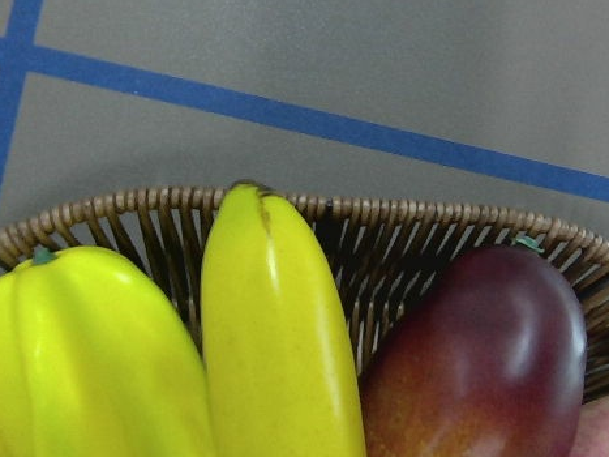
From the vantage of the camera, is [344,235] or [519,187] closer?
[344,235]

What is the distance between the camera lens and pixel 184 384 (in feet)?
0.53

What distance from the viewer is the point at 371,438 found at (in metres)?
0.18

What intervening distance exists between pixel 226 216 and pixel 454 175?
11.2 cm

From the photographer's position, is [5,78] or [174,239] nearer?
[174,239]

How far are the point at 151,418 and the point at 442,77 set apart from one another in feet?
0.55

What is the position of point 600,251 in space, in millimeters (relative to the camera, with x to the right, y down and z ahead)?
(99, 8, 197)

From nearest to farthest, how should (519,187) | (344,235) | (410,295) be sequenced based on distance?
(344,235)
(410,295)
(519,187)

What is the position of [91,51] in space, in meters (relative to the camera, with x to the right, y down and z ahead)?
(-0.078, -0.065, 0.229)

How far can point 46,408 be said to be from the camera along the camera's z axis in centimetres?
14.6

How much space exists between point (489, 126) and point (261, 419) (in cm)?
15.5

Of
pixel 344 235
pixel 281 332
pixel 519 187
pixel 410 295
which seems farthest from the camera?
pixel 519 187

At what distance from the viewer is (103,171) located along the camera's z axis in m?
0.23

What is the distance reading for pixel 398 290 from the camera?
21.9 centimetres

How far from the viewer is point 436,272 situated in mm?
214

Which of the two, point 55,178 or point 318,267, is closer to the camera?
point 318,267

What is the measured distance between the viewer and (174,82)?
0.23 m

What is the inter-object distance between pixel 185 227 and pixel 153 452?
7.2cm

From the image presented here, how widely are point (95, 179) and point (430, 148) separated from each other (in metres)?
0.13

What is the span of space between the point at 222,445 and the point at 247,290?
42 mm

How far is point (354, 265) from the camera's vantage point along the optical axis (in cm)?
21.3

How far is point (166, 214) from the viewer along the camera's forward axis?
0.19 m

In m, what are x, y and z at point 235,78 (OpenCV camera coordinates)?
(-0.026, -0.057, 0.234)
